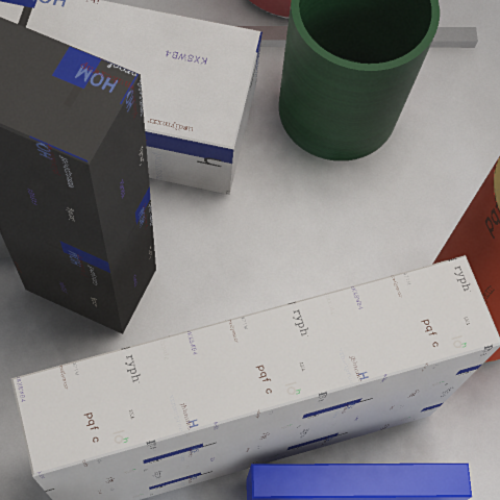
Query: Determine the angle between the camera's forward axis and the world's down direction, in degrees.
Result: 23°
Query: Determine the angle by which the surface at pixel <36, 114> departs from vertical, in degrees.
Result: 90°
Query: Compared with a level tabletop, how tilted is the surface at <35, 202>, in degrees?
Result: 90°
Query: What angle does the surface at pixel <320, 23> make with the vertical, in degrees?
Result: 1°
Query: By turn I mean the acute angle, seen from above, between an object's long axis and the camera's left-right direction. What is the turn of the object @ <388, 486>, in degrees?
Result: 2°
